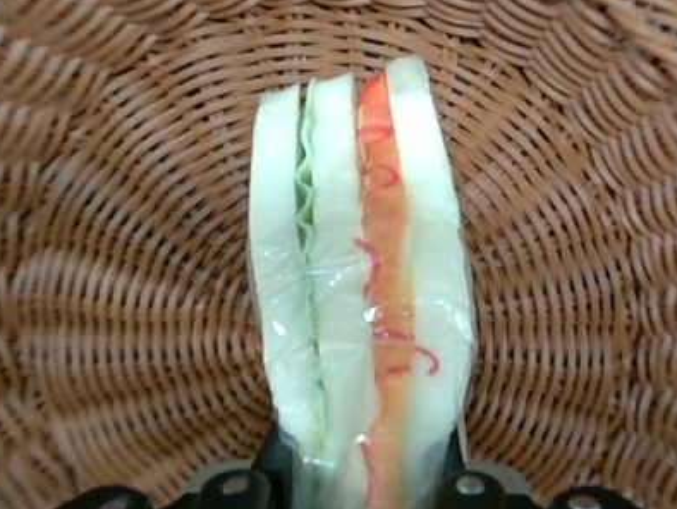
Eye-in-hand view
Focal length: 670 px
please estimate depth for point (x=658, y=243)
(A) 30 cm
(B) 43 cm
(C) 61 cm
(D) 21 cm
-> (D)
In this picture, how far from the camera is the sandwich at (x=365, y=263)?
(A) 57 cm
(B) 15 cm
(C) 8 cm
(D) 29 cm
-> (B)
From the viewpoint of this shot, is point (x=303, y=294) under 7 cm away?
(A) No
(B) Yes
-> (A)
